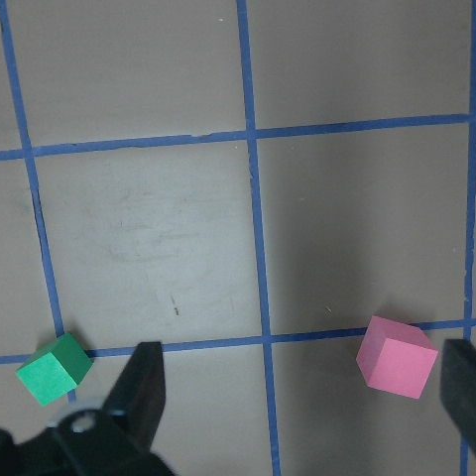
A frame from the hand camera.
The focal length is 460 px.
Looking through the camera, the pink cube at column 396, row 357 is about 0.488 m away.
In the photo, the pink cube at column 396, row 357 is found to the right of the gripper.
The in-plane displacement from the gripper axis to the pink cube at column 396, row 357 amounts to 0.116 m to the right and 0.154 m down.
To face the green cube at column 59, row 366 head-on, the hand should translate 0.242 m to the left and 0.167 m down.
